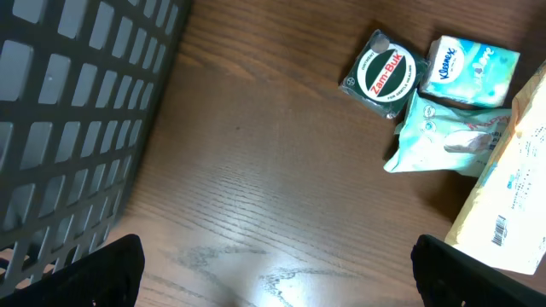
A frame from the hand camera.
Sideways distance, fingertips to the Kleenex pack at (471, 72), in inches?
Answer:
right 7in
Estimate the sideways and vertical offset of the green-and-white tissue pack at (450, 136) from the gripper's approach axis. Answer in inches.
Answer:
right 7in, down 1in
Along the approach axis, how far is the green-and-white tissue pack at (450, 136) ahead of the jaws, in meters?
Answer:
approximately 0.17m
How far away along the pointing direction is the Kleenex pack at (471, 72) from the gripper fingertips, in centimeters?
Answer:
approximately 20cm
